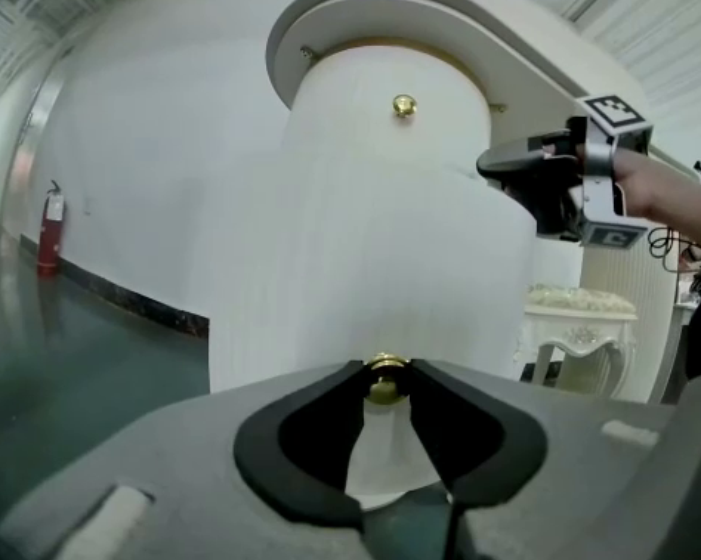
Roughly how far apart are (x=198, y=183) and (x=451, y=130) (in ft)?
2.892

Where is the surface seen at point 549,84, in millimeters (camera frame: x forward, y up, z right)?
(172, 289, 285)

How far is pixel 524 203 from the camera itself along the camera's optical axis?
7.31 inches

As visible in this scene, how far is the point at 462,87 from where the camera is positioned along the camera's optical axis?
0.687 feet

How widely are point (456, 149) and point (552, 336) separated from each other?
0.311 metres

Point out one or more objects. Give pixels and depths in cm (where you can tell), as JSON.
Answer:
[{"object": "cream-cushioned stool", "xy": [578, 322], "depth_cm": 24.8}, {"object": "red fire extinguisher", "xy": [52, 232]}]

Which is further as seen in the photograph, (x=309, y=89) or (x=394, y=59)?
(x=309, y=89)

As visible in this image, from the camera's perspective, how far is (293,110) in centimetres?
28.0

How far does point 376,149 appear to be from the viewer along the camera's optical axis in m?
0.209

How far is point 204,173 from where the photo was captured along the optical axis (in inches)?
28.63

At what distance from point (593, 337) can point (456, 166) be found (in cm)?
38.5

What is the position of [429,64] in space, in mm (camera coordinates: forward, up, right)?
(195, 275, 90)

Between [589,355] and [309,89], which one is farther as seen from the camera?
[589,355]

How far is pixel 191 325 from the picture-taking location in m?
0.780

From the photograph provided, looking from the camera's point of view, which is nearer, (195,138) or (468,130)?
(468,130)

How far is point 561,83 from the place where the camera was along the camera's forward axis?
0.541 ft

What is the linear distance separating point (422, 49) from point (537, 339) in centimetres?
44.2

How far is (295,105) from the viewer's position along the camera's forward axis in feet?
0.906
